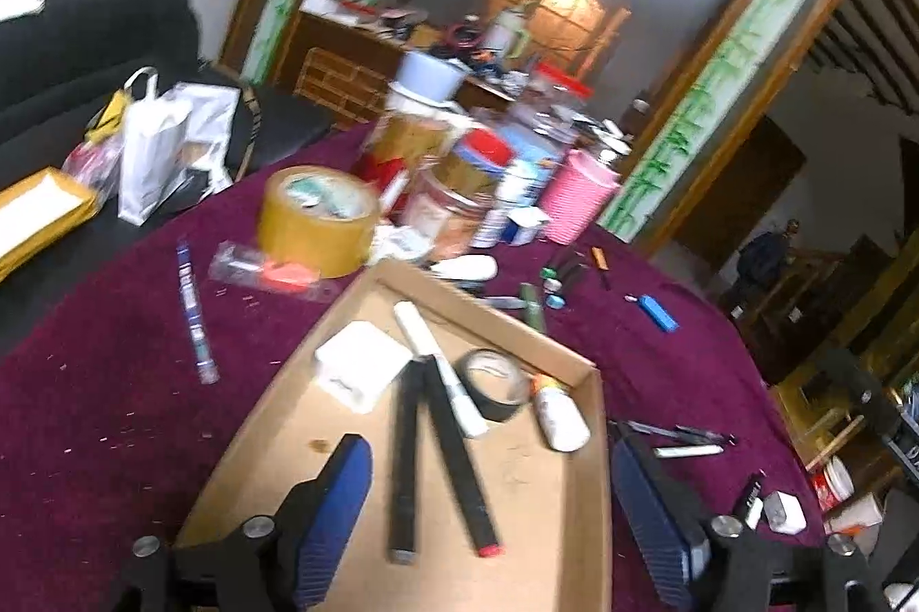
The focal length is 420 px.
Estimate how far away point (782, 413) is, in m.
1.987
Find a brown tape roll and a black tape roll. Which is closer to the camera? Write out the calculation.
Brown tape roll: at (317, 219), depth ~ 30.0 cm
Black tape roll: at (493, 362), depth ~ 33.9 cm
Depths: 30.0 < 33.9
Answer: brown tape roll
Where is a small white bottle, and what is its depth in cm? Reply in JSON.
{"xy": [566, 431], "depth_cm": 30.7}
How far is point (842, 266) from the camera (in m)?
2.840
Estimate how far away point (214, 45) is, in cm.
107.4
